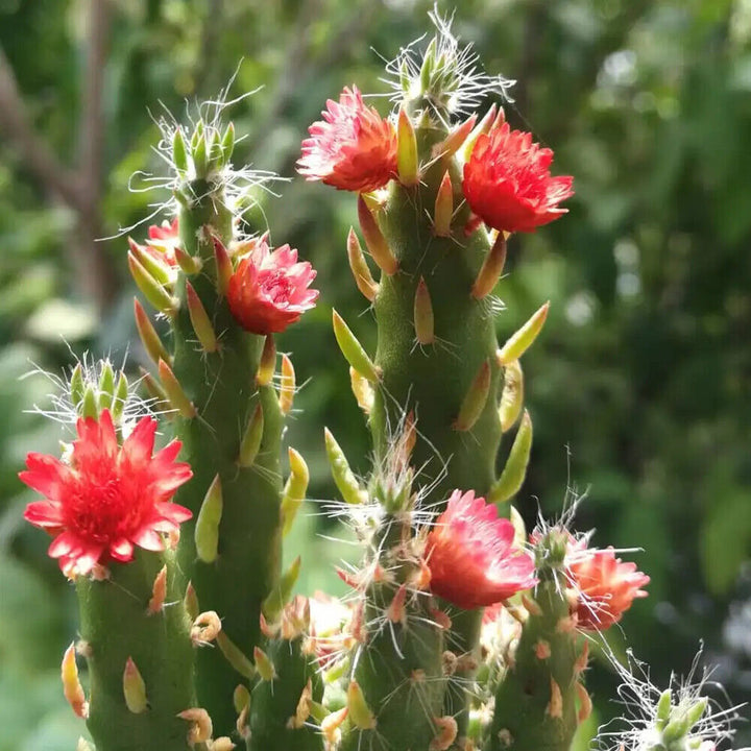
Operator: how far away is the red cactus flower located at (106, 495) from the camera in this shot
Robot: 23.7 centimetres
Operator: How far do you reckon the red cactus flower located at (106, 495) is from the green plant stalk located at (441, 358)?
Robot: 6.3 centimetres
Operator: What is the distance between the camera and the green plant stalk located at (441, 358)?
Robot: 26.1 centimetres
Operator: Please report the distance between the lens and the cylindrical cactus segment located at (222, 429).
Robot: 26.5 centimetres
